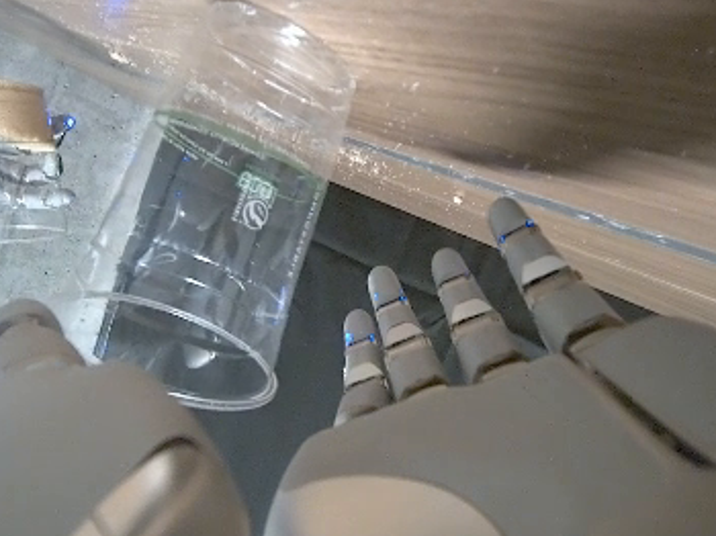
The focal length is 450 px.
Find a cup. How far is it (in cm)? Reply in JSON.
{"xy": [187, 275], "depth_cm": 15.5}
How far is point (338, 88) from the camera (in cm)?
17.2
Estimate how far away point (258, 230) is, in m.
0.161
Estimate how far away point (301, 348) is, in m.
0.668
